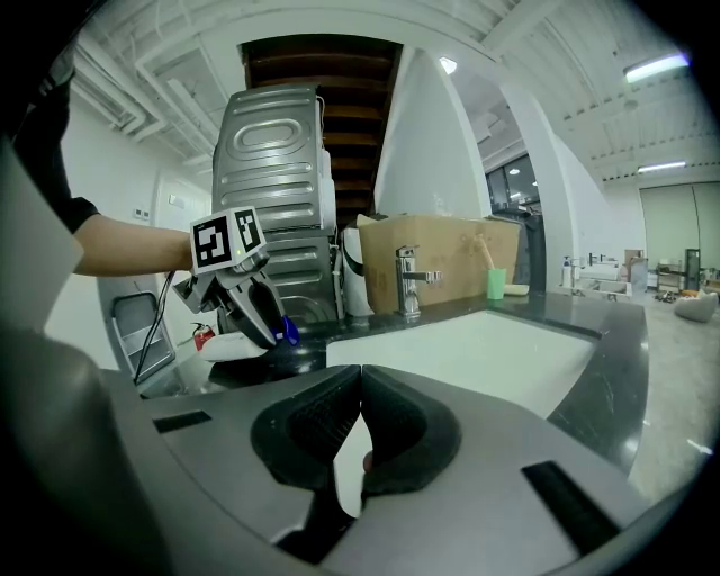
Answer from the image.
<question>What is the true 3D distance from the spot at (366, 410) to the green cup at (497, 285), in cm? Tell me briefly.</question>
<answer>approx 54.6 centimetres</answer>
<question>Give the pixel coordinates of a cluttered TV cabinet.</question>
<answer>The camera can't see the cluttered TV cabinet from here.</answer>
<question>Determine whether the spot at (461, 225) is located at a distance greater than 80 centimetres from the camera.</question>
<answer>No</answer>
